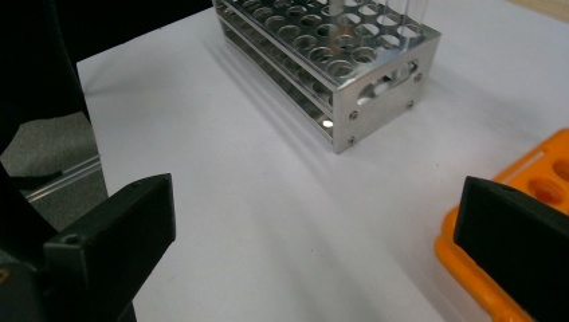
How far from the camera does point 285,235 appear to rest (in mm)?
225

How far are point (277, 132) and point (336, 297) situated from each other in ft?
0.517

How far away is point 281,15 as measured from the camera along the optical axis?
271 mm

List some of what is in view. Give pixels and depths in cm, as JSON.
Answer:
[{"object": "metal tube rack", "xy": [349, 63], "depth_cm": 21.6}]

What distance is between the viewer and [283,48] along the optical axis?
0.244 m

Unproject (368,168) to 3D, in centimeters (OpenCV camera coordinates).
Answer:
(7.1, 0.6, 24.8)

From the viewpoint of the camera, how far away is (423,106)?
27.9cm

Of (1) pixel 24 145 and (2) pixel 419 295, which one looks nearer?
(2) pixel 419 295

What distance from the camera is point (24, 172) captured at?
1.255 metres

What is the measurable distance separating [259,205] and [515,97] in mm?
256

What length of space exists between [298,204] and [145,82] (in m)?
0.265

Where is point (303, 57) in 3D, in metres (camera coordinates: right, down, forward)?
(0.015, -0.082, 0.229)

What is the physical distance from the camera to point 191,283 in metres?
0.215

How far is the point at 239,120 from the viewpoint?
1.000 ft

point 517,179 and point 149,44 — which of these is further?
point 149,44

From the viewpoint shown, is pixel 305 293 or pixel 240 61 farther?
pixel 240 61

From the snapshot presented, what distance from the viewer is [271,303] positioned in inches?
7.81

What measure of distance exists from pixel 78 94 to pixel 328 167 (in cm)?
33.2
